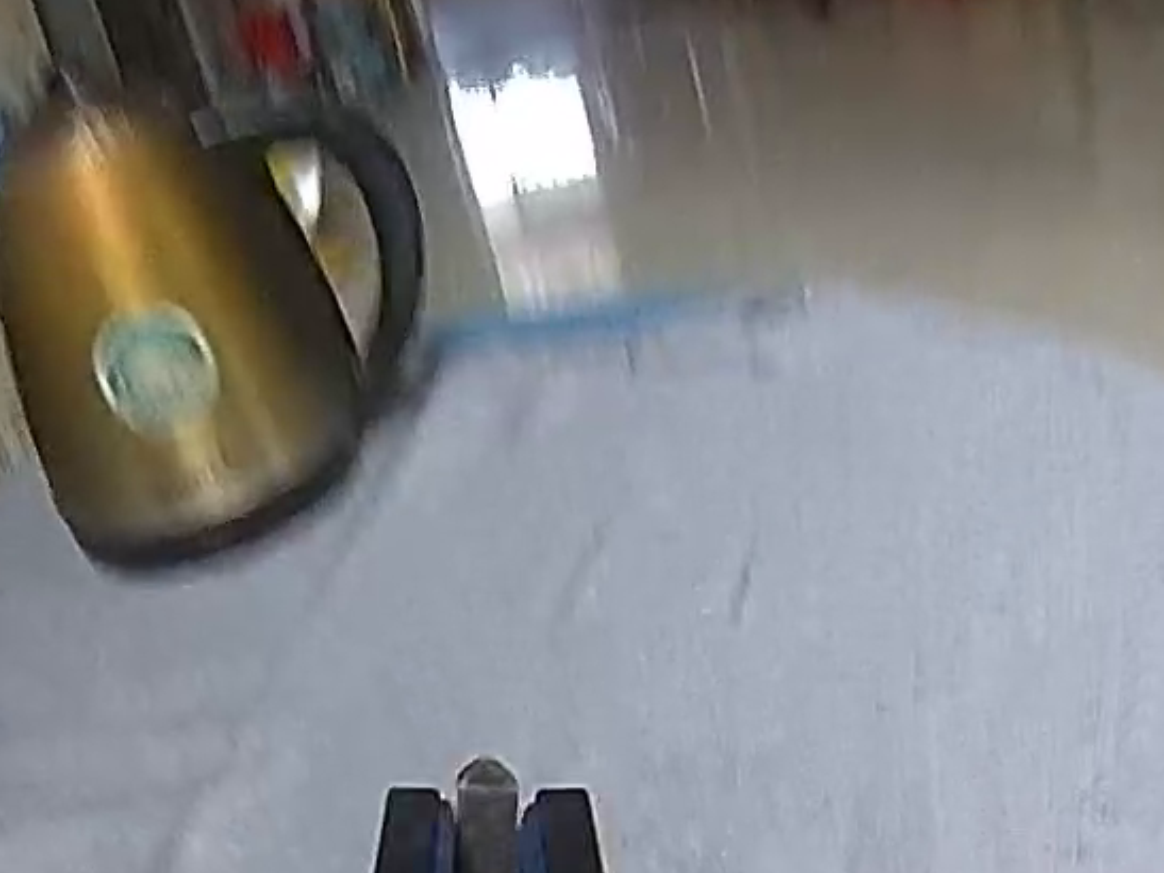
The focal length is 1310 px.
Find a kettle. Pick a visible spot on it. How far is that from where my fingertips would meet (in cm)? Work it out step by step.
Where the fingertips would meet: at (479, 839), depth ≈ 12.9 cm
Kettle: at (192, 380), depth ≈ 57.7 cm
Ahead = object depth - fingertip depth = 57.7 - 12.9 = 44.8 cm
Right of the fingertips ≈ -12.5 cm
Down from the fingertips ≈ -8.1 cm
Total distance = √(ahead² + right² + down²) = √(44.8² + (-12.5)² + (-8.1)²) = 47.2 cm
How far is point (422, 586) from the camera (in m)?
0.55
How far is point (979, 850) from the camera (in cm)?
35.7
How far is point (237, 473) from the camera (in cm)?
59.6
